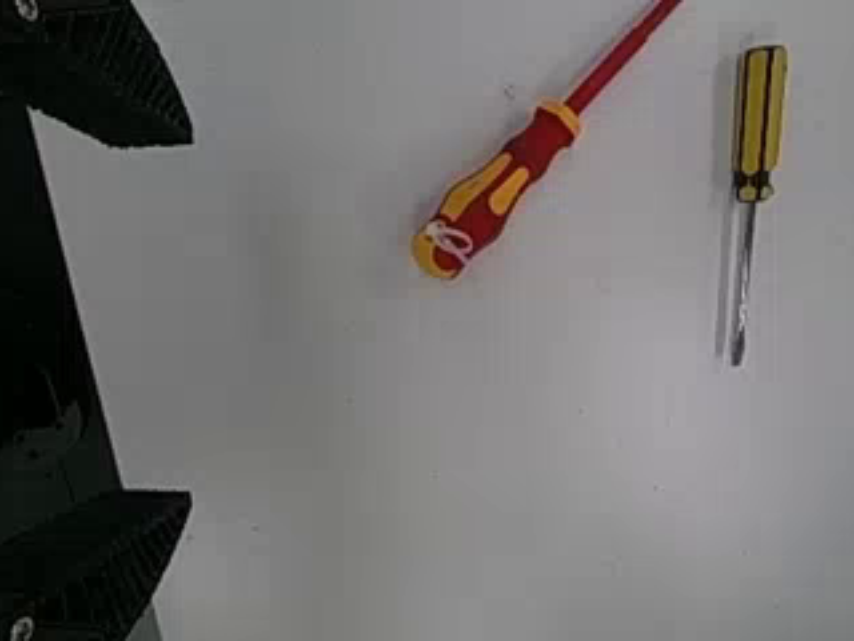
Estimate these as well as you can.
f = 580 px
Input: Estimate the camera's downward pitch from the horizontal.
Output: 67 degrees
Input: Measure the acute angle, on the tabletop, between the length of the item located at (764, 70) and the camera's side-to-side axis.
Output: 79 degrees
